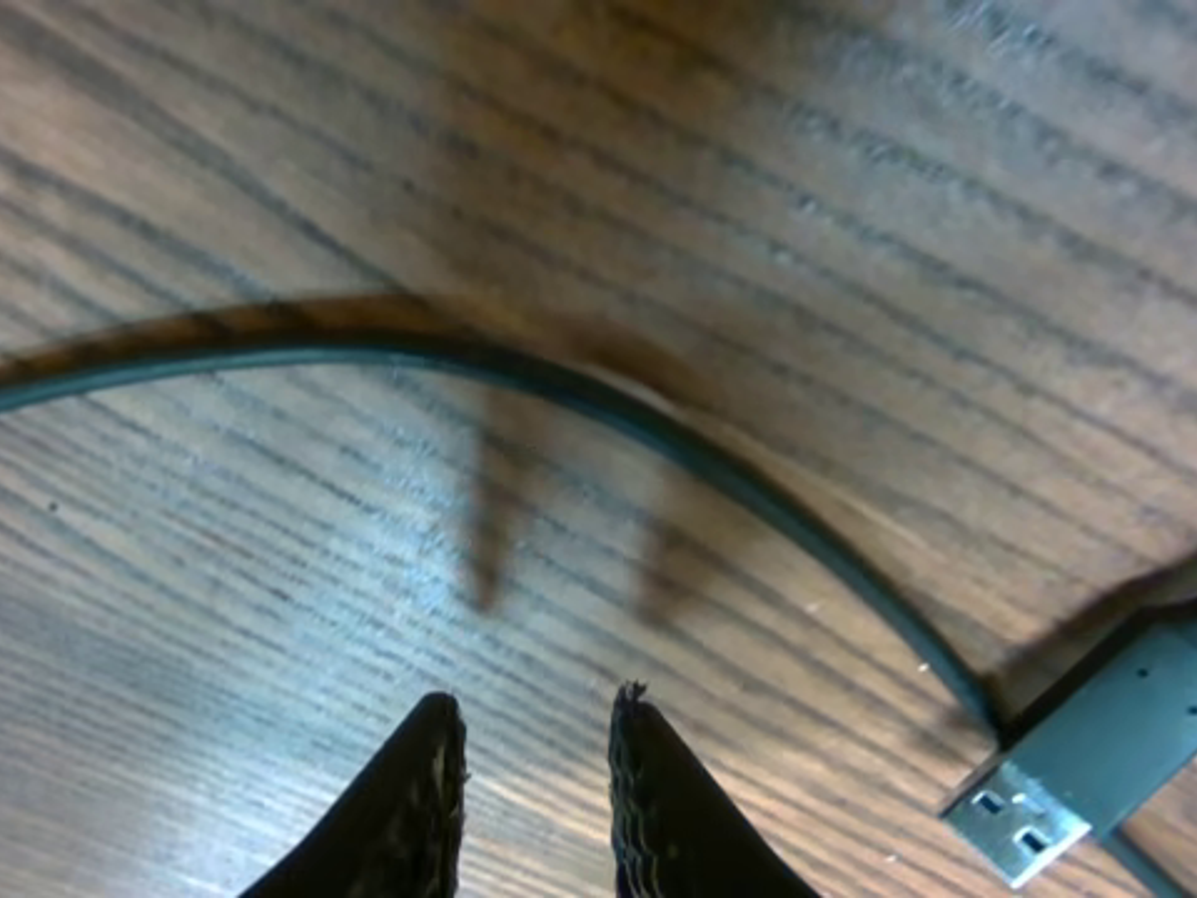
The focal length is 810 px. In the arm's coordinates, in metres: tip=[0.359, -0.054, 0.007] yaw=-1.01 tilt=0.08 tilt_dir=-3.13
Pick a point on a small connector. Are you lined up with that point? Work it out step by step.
Small connector: pixel (1160, 687)
Where the gripper would land: (544, 646)
Error right in the image ≈ 0.072 m
Error up in the image ≈ 0.008 m (measured parallel to the ground, though from here the point appears below the landing spot)
Image right, in the arm's axes = (cos(yaw), sin(yaw)) = (cos(-1.01), sin(-1.01)) = (0.532, -0.847)
Image up, in the arm's axes = (-sin(yaw), cos(yaw)) = (0.847, 0.532)
Move = error right * image right + error up * image up = 0.072 * (0.532, -0.847) + 0.008 * (0.847, 0.532) = (0.045, -0.057) m
Goal = tip + move = (0.359, -0.054) + (0.045, -0.057) = (0.404, -0.111) m
Distance to move = sqrt(0.045^2 + (-0.057)^2) = 0.073 m
Lined up (within 0.02 m)? 0.073 >= 0.02, so no
